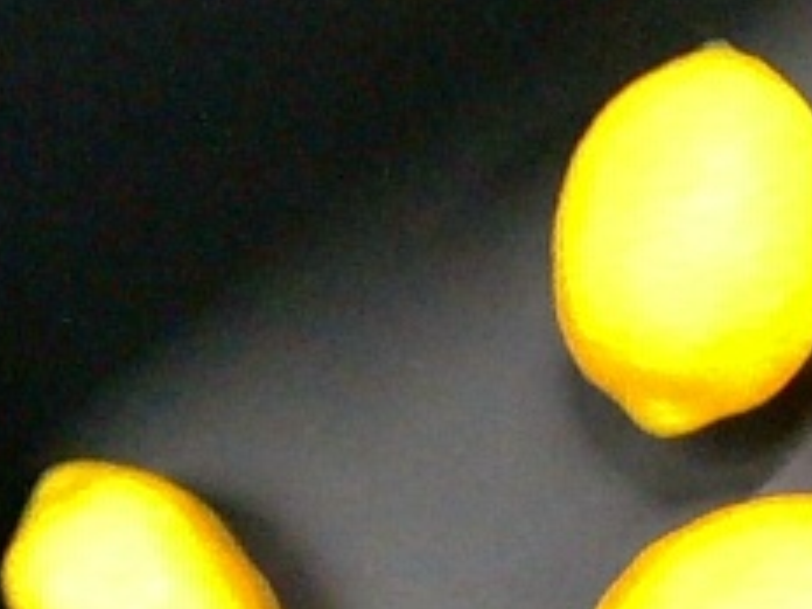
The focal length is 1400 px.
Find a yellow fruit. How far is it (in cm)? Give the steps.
Location: (701, 204)
Opposite edges: (623, 94), (773, 394)
Size in the image = sqrt((773 - 623)**2 + (394 - 94)**2) = 335 px
True size ~ 7.5 cm
Depth = focal length * true size / size in the image = 1400 * 7.5 / 335 = 31.3 cm
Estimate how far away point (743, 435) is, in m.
0.34
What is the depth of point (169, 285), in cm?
38.2
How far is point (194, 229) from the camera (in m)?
0.39
